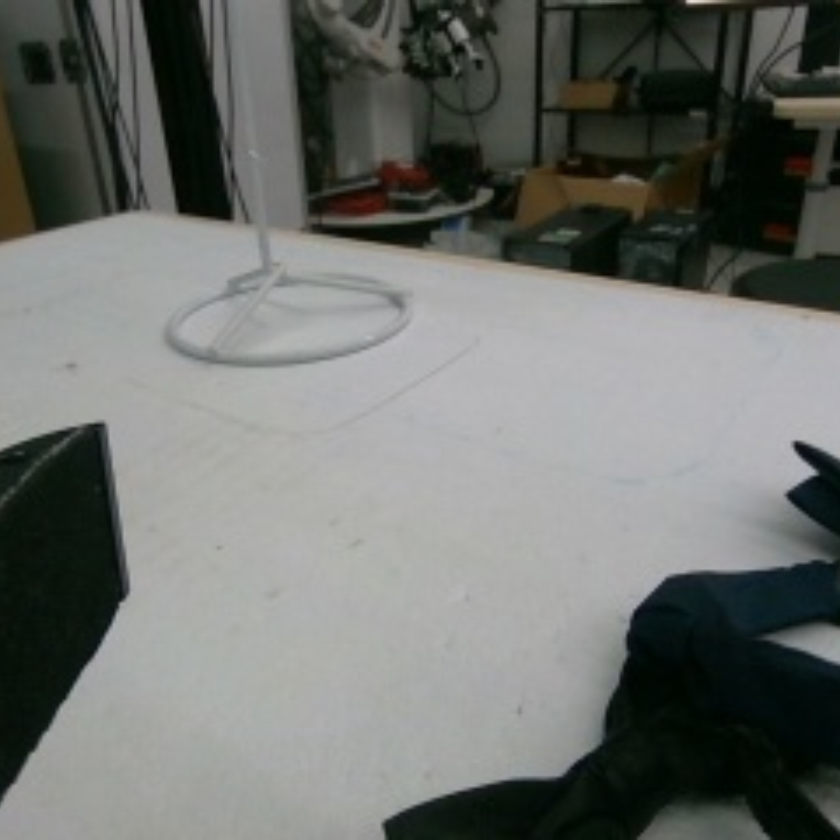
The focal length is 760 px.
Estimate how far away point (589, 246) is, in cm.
164.7
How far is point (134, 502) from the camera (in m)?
0.270
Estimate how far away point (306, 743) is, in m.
0.175
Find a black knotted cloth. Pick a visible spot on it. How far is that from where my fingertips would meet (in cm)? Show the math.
Where the fingertips would meet: pixel (459, 476), depth ≈ 11.2 cm
Black knotted cloth: pixel (736, 708), depth ≈ 15.7 cm
Ahead = object depth - fingertip depth = 15.7 - 11.2 = 4.5 cm
Right of the fingertips ≈ 6.1 cm
Down from the fingertips ≈ 5.2 cm
Straight-line distance = √(ahead² + right² + down²) = √(4.5² + 6.1² + 5.2²) = 9.2 cm
